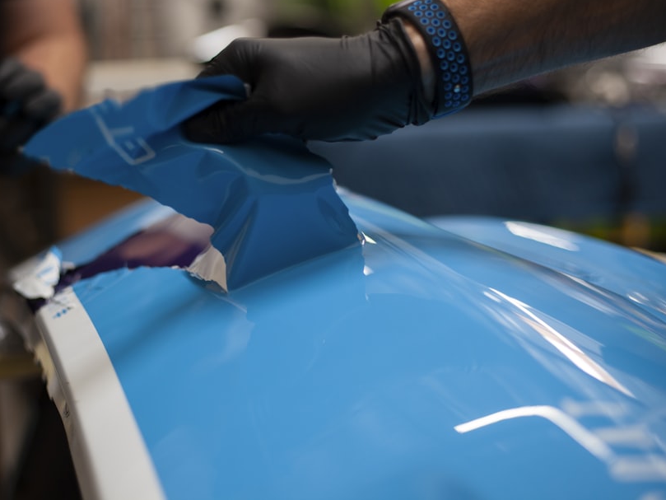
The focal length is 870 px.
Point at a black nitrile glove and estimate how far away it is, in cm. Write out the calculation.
Pixel: (317, 89)
Edge pixels: (183, 126), (421, 79)
Size in pixels = √((421 - 183)² + (126 - 79)²) = 243 px
Actual size ≈ 13.7 cm
Distance = focal length × actual size / size in pixels = 870 × 13.7 / 243 = 49.0 cm
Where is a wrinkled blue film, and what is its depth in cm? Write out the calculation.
Pixel: (208, 179)
Edge pixels: (67, 115), (356, 239)
Size in pixels = √((356 - 67)² + (239 - 115)²) = 314 px
Actual size ≈ 17.4 cm
Distance = focal length × actual size / size in pixels = 870 × 17.4 / 314 = 48.2 cm
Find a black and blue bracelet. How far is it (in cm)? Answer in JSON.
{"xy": [440, 49], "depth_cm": 49.5}
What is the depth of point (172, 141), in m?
0.48
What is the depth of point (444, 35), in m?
0.50
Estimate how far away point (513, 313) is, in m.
0.44
